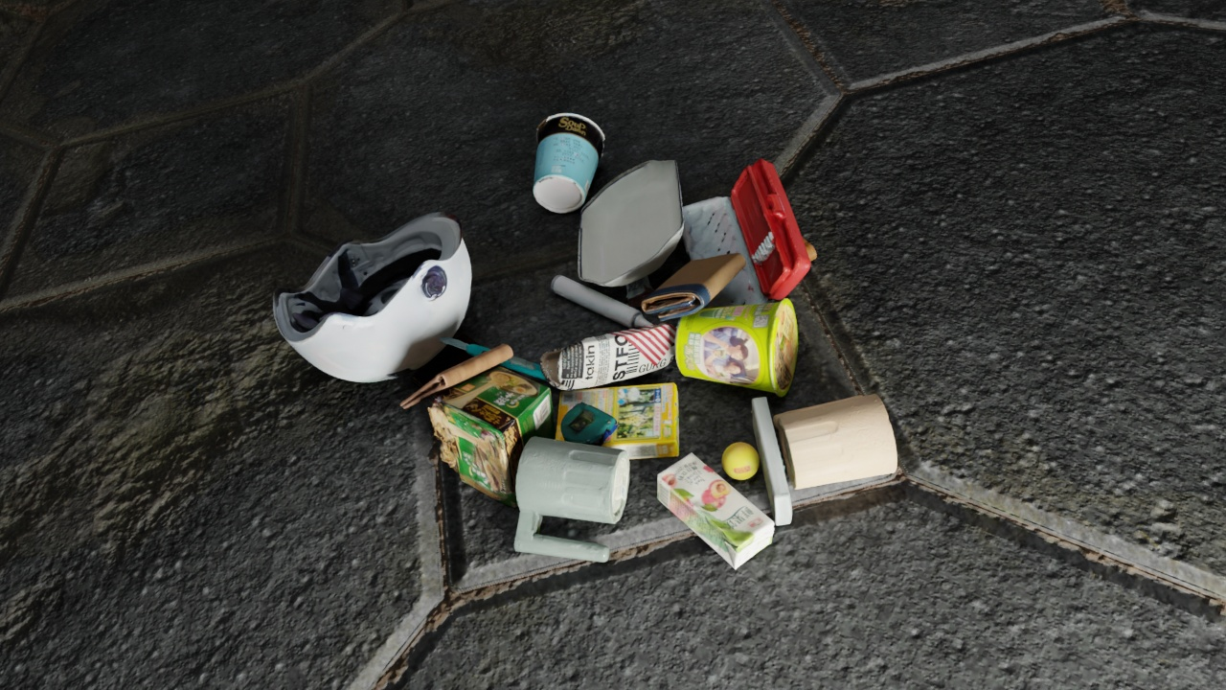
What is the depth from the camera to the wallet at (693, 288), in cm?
105.4
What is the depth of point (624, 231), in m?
1.190
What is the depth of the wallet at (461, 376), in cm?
102.4
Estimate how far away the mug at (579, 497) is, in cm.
93.3
